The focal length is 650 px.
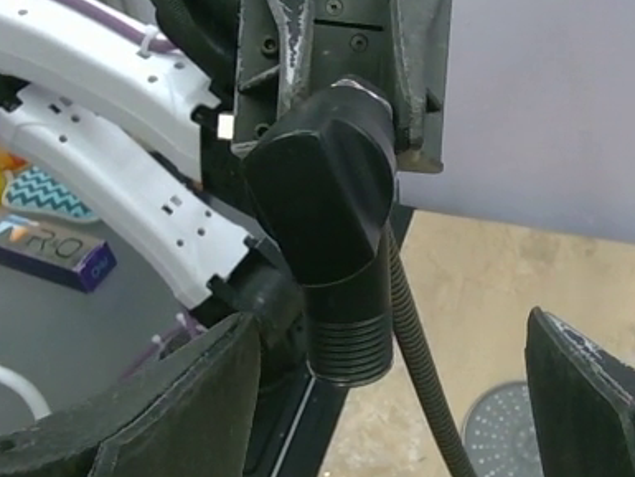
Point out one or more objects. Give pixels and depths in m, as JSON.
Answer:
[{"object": "ribbed collar", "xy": [348, 325], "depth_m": 0.141}, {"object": "small black fitting", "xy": [322, 179], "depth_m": 0.102}]

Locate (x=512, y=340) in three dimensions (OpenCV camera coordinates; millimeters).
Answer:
(190, 100, 615)

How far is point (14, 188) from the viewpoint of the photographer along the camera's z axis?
81.6 cm

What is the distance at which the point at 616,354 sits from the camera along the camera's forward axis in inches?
23.15

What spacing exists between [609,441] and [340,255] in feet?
0.163

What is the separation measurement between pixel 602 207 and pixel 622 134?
0.098 metres

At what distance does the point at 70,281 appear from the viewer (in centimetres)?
72.0

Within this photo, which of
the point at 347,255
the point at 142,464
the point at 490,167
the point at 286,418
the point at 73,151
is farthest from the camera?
the point at 490,167

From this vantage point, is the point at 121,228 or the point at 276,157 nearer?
the point at 276,157

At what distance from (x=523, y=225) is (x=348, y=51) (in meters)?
0.583

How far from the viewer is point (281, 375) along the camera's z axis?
0.585 m

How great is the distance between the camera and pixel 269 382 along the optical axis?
0.579 meters

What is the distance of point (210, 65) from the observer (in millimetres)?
333

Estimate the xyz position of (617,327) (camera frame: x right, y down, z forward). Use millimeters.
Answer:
(296, 88, 609)

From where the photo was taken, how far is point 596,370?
0.099 meters

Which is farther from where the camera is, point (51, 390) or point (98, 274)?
point (98, 274)

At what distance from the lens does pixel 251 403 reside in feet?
0.458
